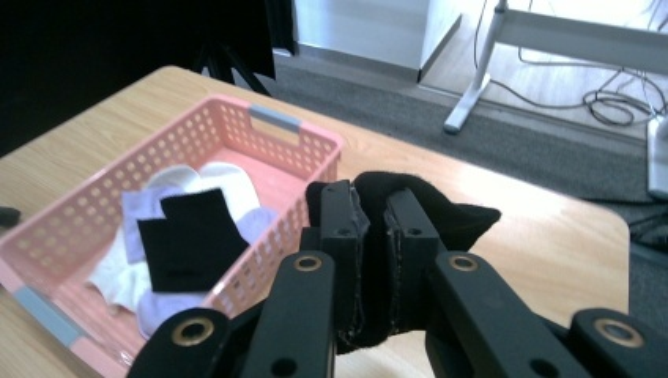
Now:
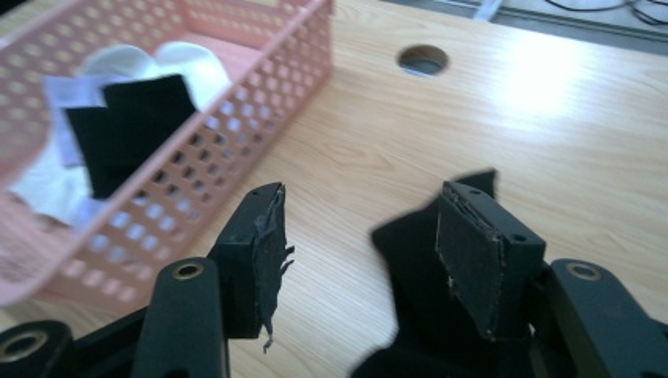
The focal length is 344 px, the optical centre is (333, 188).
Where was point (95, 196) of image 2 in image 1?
[153, 289]
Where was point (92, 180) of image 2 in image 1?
[150, 275]
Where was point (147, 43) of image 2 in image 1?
[193, 159]
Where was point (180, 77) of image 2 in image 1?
[220, 192]
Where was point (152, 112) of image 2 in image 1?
[199, 223]
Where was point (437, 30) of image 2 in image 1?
[416, 163]
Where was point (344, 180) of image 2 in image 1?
hidden
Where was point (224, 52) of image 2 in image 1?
[252, 169]
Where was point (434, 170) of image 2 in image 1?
hidden
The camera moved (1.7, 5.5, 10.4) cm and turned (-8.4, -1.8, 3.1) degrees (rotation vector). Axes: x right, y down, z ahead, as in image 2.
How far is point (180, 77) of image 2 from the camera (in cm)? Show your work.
In image 1: (220, 192)
Lens distortion: small
With the camera's turn undone = (220, 192) rotated by (8.4, 1.8, -3.1) degrees = (230, 147)
Shift in y = 147 - 77 = 70 px
Pixels from centre = 147 - 188 = -41 px
Depth = (focal length · move down - pixels from centre · move ahead) / shift = (344 · 5.5 - (-41) · 10.4) / 70 = (1892 - (-426.4)) / 70 = 2318.4 / 70 = 33.1 cm
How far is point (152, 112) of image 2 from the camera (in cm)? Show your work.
In image 1: (199, 223)
Lens distortion: small
With the camera's turn undone = (199, 223) rotated by (8.4, 1.8, -3.1) degrees = (213, 179)
Shift in y = 179 - 112 = 67 px
Pixels from centre = 179 - 188 = -9 px
Depth = (focal length · move down - pixels from centre · move ahead) / shift = (344 · 5.5 - (-9) · 10.4) / 67 = (1892 - (-93.6)) / 67 = 1985.6 / 67 = 29.6 cm
